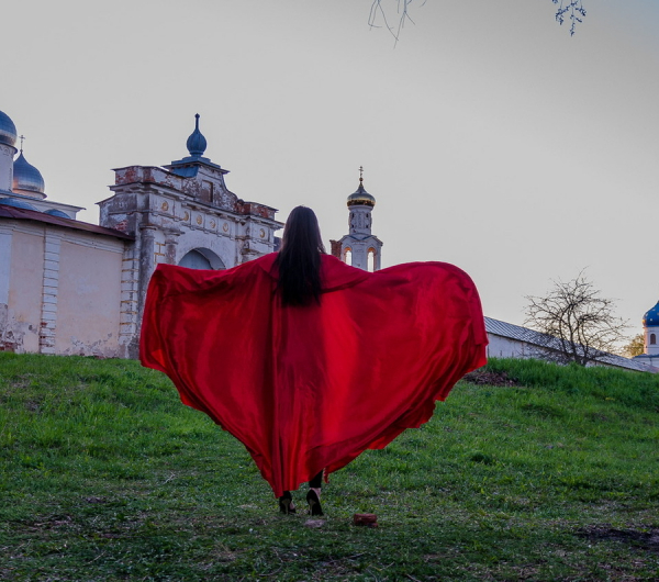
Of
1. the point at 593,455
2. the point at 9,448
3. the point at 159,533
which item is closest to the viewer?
the point at 159,533

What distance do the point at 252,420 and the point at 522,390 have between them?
33.2 feet

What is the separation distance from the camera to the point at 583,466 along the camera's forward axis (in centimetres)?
852

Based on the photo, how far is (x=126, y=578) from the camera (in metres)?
3.68

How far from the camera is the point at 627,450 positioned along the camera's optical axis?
10.5 metres

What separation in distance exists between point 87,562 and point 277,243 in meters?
30.3

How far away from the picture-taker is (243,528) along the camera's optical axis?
4.68 m

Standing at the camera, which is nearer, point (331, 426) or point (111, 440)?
point (331, 426)

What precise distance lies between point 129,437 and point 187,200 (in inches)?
570

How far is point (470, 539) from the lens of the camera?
14.7ft

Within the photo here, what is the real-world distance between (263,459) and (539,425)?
25.6ft

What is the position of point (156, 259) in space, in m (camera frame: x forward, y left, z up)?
(21.41, 4.87, 0.88)

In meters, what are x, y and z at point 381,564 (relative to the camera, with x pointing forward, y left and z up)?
(3.88, -0.27, -1.40)

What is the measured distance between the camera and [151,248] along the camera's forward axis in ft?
69.7

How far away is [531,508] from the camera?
6.11m

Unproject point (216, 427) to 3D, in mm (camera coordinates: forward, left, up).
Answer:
(10281, 1522, -1849)

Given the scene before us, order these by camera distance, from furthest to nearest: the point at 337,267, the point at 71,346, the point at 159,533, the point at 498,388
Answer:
the point at 71,346 → the point at 498,388 → the point at 337,267 → the point at 159,533

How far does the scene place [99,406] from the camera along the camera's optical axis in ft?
34.0

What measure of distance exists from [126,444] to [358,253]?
4285 centimetres

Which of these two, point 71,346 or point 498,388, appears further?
point 71,346

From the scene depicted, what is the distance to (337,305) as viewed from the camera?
5629mm

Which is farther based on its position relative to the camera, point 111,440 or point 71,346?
point 71,346

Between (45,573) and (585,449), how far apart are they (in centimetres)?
828
